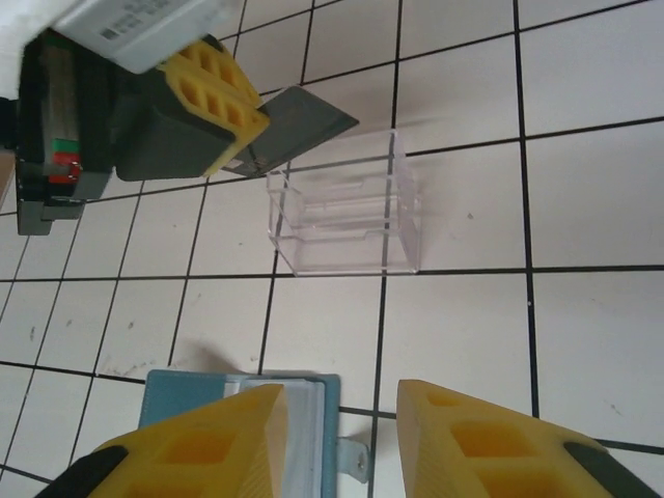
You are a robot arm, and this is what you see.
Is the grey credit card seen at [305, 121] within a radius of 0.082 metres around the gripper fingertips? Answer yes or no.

No.

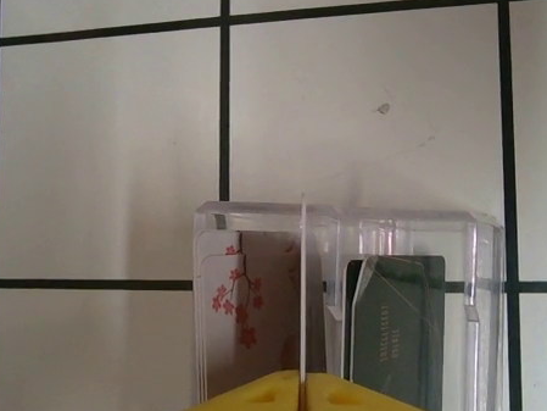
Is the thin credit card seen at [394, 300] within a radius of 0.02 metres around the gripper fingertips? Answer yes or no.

No.

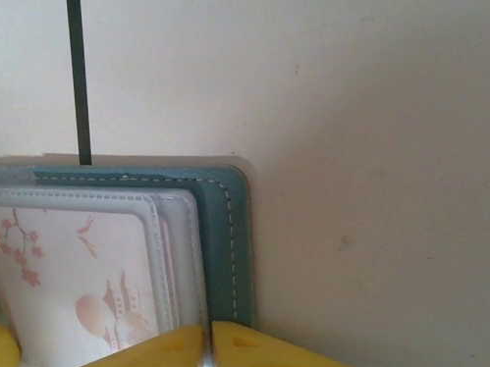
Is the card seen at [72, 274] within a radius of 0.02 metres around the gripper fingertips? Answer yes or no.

No.

